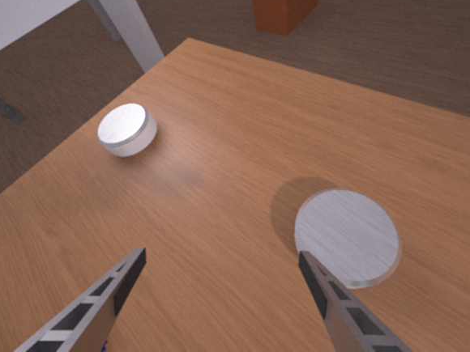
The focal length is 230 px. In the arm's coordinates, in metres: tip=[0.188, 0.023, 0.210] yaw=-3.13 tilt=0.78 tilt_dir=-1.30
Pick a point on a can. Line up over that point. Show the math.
Can: pixel (349, 236)
Spot straight below the gripper: (254, 277)
Gap right in the picture ≈ 0.087 m
Gap up in the picture ≈ 0.029 m
Picture right, in the arm's axes = (cos(yaw), sin(yaw)) = (cos(-3.13), sin(-3.13)) = (-1.000, -0.012)
Picture up, in the arm's axes = (-sin(yaw), cos(yaw)) = (0.012, -1.000)
Move = gap right * picture right + gap up * picture up = 0.087 * (-1.000, -0.012) + 0.029 * (0.012, -1.000) = (-0.087, -0.030) m
New position = tip + move = (0.188, 0.023) + (-0.087, -0.030) = (0.101, -0.007) m
Distance to move = sqrt((-0.087)^2 + (-0.030)^2) = 0.092 m
Lined up already (within 0.02 m)? 0.092 >= 0.02, so no
